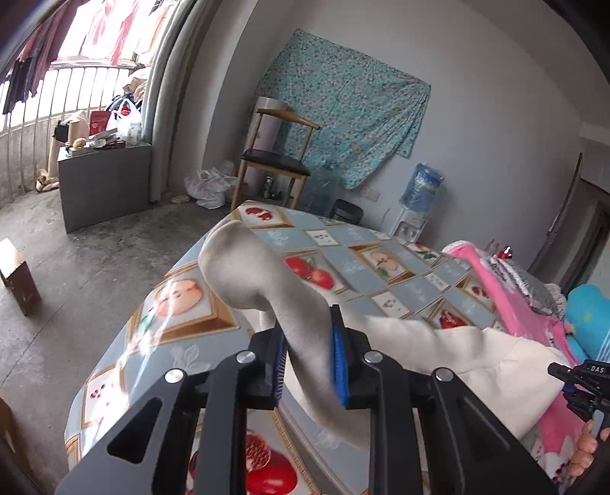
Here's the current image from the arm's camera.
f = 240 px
distance camera the surface at (487, 198)
(Unit: metres) Answer: 1.71 meters.
How far back from the lens is the surface at (309, 202) (metres)? Answer: 1.82 meters.
depth of the surface at (229, 321)
(Unit: metres) Answer: 0.24 meters.
please estimate depth for the surface at (293, 118)
(Unit: metres) Answer: 1.36 meters.
Which one is less deep in the scene, the surface at (192, 349) or the surface at (299, 62)? Answer: The surface at (192, 349).
Can you tell how far the surface at (322, 319) is from the camera (metres)? Answer: 0.11 meters.
